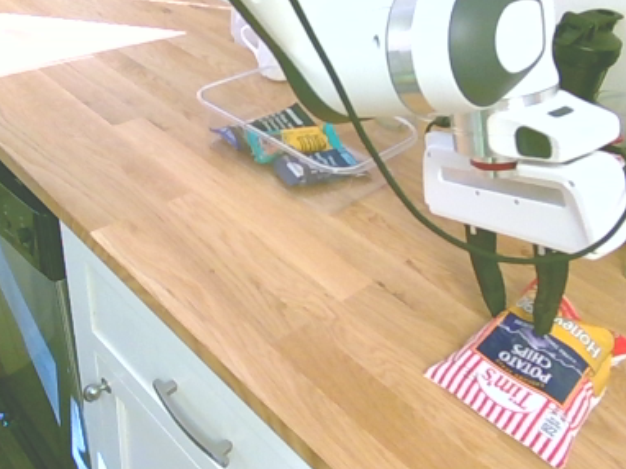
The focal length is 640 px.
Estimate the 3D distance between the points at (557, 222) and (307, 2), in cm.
25.4
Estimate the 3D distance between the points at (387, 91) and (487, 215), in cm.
18.3
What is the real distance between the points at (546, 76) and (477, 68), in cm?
11.5
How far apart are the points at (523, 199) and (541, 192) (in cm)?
1.8
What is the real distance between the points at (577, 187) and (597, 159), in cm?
2.6
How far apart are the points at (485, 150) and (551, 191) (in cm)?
5.9
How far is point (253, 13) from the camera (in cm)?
43.4
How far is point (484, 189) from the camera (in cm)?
55.6
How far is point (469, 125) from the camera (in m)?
0.51
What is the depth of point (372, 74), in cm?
44.0
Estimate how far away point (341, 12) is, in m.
0.46
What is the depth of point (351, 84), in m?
0.46
